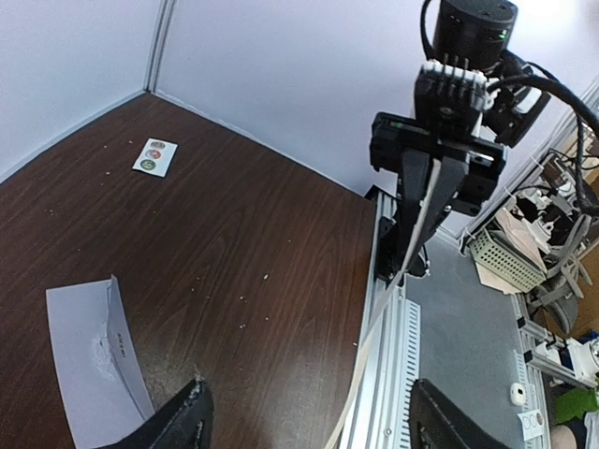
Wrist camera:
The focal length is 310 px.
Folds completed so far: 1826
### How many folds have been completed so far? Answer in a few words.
1826 folds

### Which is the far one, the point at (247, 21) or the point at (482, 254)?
point at (482, 254)

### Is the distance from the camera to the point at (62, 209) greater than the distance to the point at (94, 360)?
Yep

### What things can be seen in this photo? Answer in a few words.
Wooden table, folded sheet, small card, robot arm, cables, basket

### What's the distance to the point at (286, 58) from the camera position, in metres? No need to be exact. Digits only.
0.67

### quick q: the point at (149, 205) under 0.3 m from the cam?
Nope

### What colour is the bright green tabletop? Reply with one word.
Brown

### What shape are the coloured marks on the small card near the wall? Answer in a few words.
Round, like dots

